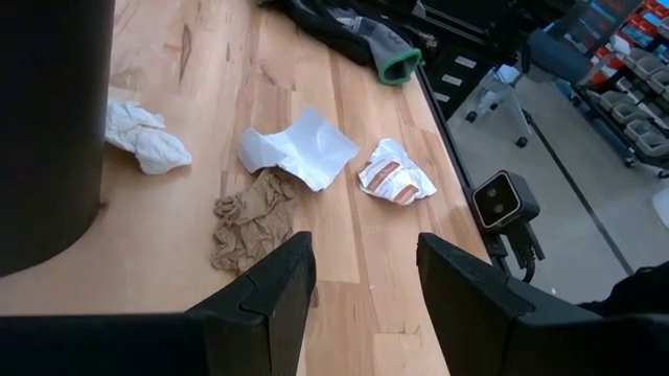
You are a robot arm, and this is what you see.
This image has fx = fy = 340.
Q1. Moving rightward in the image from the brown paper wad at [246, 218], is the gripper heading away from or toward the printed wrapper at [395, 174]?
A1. toward

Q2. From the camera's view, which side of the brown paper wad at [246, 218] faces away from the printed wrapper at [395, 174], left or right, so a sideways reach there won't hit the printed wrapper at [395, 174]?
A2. left

